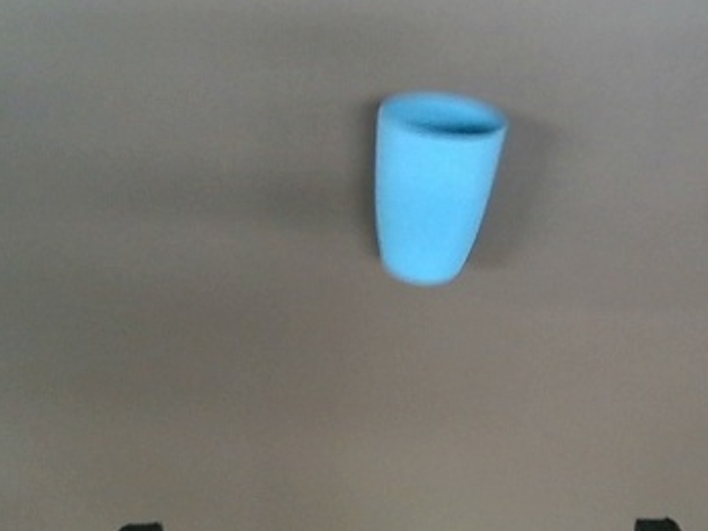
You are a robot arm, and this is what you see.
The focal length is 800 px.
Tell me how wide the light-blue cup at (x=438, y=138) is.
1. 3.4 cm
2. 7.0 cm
2
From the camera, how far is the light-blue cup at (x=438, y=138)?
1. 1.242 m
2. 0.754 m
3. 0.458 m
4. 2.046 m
3
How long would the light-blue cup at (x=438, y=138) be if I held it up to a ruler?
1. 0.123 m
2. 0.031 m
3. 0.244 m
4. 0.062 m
1
